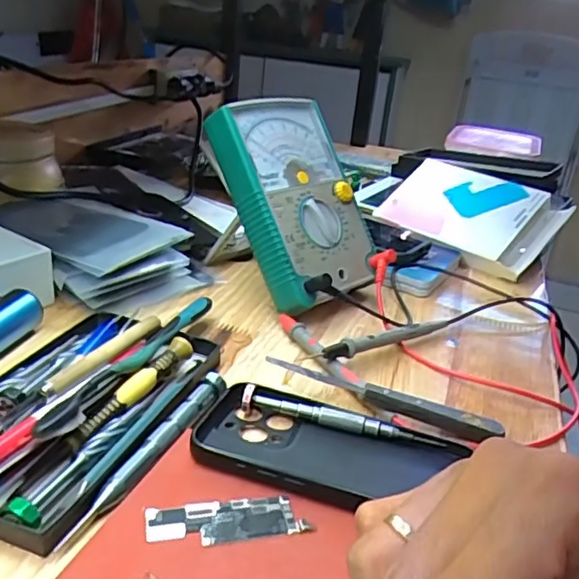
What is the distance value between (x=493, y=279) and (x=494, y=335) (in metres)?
0.115

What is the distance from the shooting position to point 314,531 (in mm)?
271

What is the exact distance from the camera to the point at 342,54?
2080 millimetres

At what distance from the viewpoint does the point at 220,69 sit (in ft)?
3.515

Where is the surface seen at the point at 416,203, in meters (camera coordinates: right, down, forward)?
(0.137, -0.092, 0.636)

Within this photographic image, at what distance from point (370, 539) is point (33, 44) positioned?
7.624 feet

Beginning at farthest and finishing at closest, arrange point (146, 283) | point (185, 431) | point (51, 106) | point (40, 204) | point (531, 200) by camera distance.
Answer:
point (51, 106), point (531, 200), point (40, 204), point (146, 283), point (185, 431)

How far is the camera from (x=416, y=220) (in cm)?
61.4

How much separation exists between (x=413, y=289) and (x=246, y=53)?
1452 millimetres

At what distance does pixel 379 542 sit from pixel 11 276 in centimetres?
33.0

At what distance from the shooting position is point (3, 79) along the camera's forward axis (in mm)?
654

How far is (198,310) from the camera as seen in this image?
41.9cm

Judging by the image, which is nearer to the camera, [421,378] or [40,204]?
[421,378]

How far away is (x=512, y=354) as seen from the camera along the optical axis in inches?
18.12

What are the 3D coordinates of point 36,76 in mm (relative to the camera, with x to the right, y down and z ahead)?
(-279, -235, 654)

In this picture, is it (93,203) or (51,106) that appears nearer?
(93,203)

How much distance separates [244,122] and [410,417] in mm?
252

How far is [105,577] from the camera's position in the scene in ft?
0.789

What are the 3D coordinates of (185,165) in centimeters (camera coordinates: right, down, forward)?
(-14.2, -16.9, 80.7)

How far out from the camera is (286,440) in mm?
329

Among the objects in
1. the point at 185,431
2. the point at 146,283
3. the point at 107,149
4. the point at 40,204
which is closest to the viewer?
the point at 185,431

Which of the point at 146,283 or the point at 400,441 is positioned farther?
the point at 146,283

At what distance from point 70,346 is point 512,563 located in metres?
0.293
